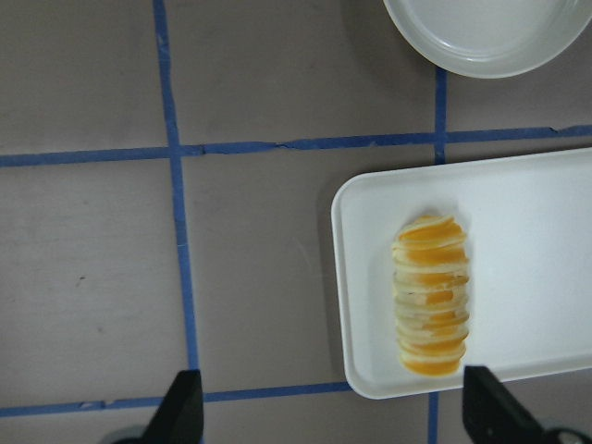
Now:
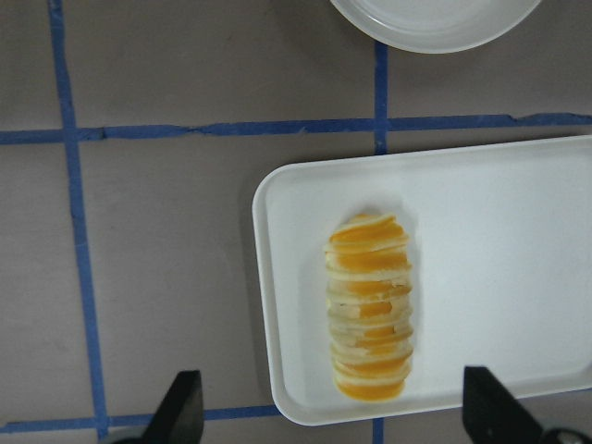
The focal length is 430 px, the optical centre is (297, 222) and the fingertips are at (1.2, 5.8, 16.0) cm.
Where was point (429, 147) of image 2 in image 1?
[482, 157]
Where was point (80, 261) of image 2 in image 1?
[180, 259]
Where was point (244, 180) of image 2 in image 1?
[322, 188]
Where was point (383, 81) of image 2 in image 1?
[442, 101]
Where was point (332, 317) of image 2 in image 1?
[400, 304]
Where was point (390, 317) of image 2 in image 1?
[452, 304]
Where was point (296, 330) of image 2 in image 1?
[365, 316]
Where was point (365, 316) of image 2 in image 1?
[431, 303]
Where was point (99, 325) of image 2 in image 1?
[196, 313]
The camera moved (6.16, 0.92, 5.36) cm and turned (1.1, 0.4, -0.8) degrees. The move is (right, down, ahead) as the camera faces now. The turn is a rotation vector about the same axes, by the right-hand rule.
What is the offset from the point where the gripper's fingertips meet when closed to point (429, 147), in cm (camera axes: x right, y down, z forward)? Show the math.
Match in image 1: (482, 157)
Lens distortion: small
With the camera's turn undone = (482, 157) rotated by (-1.1, -0.4, 0.8) degrees = (479, 168)
Parallax in x = 479 − 429 = 50 px
Pixels from centre = 479 − 297 = 182 px
Depth = (focal length × move right − pixels from centre × move ahead) / parallax = (430 × 6.16 − 182 × 5.36) / 50 = (2648.8 − 975.52) / 50 = 1673.28 / 50 = 33.5 cm
Right of the camera = (x − centre x) × depth / focal length = (429 − 297) × 33.5 / 430 = 10.3 cm
Down from the camera = (y − centre y) × depth / focal length = (147 − 222) × 33.5 / 430 = -5.8 cm
Offset = (right, down, depth) − fingertips = (10.3, -5.8, 33.5) − (1.2, 5.8, 16.0) = (9.1, -11.6, 17.5) cm
Would closing now pinch that exact spot? no
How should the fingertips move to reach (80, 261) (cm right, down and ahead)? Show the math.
Match in image 1: (180, 259)
Lens distortion: small
With the camera's turn undone = (180, 259) rotated by (-1.1, -0.4, 0.8) degrees = (176, 266)
Parallax in x = 176 − 80 = 96 px
Pixels from centre = 176 − 297 = -121 px
Depth = (focal length × move right − pixels from centre × move ahead) / parallax = (430 × 6.16 − (-121) × 5.36) / 96 = (2648.8 − (-648.56)) / 96 = 3297.36 / 96 = 34.3 cm
Right of the camera = (x − centre x) × depth / focal length = (80 − 297) × 34.3 / 430 = -17.3 cm
Down from the camera = (y − centre y) × depth / focal length = (261 − 222) × 34.3 / 430 = 3.1 cm
Offset = (right, down, depth) − fingertips = (-17.3, 3.1, 34.3) − (1.2, 5.8, 16.0) = (-18.5, -2.7, 18.3) cm
Would closing now pinch that exact spot? no
